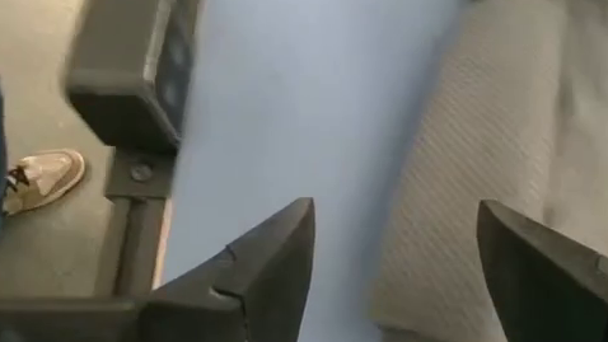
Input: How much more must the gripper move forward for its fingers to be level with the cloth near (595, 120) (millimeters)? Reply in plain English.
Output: The gripper's remaining advance to be level with the cloth near (595, 120) is 120 millimeters.
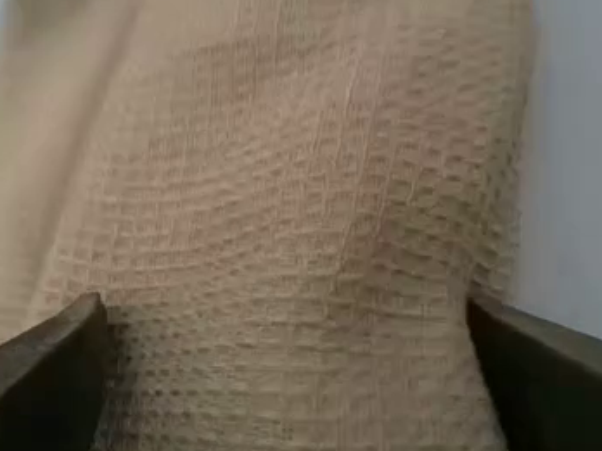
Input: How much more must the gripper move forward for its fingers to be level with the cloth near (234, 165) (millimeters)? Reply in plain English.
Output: The gripper's remaining advance to be level with the cloth near (234, 165) is 23 millimeters.
